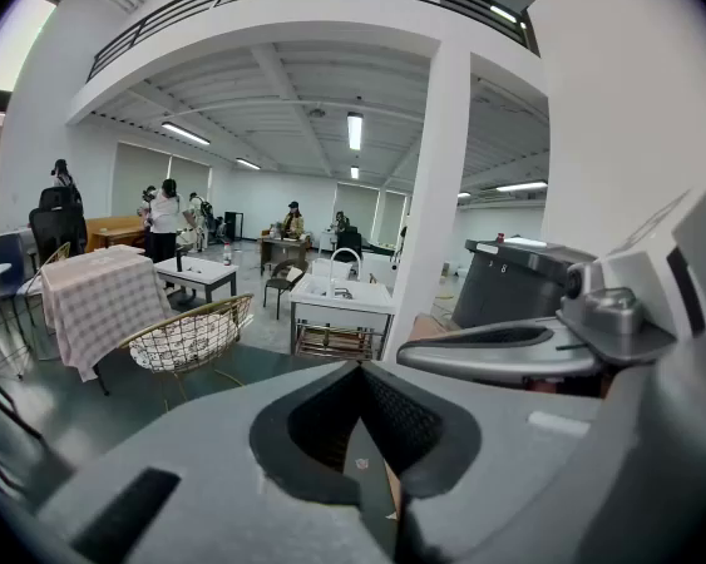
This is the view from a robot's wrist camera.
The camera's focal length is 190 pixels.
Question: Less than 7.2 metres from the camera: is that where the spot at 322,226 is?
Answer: yes

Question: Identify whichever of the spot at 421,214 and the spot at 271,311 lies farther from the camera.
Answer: the spot at 271,311

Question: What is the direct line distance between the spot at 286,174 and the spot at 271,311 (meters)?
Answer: roughly 4.31 metres

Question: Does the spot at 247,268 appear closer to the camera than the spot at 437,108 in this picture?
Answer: no

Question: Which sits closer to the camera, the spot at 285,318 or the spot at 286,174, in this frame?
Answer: the spot at 285,318

